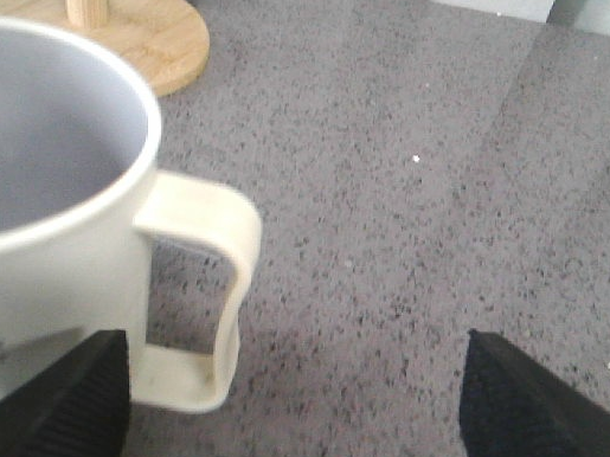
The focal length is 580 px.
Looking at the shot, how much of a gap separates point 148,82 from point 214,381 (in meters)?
0.18

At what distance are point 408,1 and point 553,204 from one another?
222 mm

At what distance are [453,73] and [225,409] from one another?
27.6 centimetres

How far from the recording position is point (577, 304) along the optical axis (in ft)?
0.82

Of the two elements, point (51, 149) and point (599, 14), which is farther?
point (599, 14)

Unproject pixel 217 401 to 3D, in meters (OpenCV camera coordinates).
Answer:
(-0.025, 0.050, 0.167)

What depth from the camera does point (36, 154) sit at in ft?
0.57

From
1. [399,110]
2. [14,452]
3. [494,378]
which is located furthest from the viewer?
[399,110]

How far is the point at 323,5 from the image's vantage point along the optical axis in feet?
1.36

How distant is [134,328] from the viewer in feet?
0.50

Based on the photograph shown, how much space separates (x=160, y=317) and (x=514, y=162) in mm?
211

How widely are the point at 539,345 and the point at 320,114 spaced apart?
6.37 inches

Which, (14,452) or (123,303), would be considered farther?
(123,303)

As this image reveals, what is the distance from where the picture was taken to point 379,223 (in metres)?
0.26

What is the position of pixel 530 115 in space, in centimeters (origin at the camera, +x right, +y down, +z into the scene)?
(13.6, -6.9, 35.9)

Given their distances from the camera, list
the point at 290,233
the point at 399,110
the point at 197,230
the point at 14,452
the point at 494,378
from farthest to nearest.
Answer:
the point at 399,110, the point at 290,233, the point at 197,230, the point at 494,378, the point at 14,452

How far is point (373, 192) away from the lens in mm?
279

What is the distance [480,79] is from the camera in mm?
380

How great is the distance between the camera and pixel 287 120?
0.31 meters

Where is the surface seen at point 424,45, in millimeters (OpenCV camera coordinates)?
(81, -124, 400)

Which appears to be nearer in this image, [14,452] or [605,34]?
[14,452]

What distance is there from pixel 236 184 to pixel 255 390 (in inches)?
4.07

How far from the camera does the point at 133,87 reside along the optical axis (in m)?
0.14
